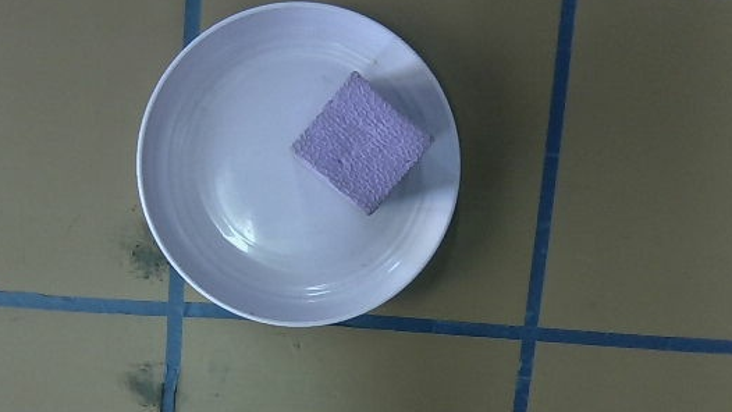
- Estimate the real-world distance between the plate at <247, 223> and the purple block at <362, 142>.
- That's roughly 10.6 cm.
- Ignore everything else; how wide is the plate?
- I'd put it at 19.7 cm.
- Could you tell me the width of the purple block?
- Around 5.8 cm across.
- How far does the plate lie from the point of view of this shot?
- 42.2 cm, roughly.
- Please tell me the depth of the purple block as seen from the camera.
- Roughly 36.1 cm from the viewpoint.
